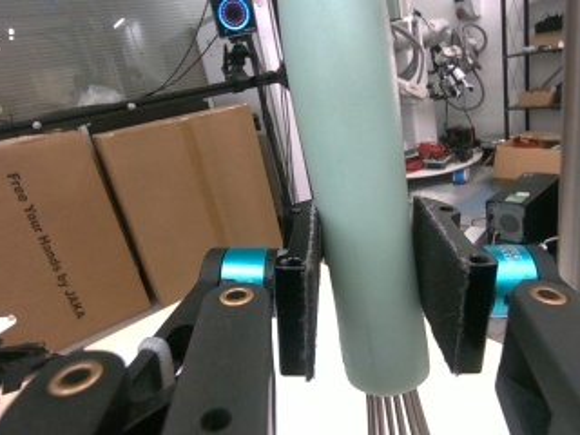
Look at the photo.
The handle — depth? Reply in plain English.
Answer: It's roughly 0.09 meters from the lens.
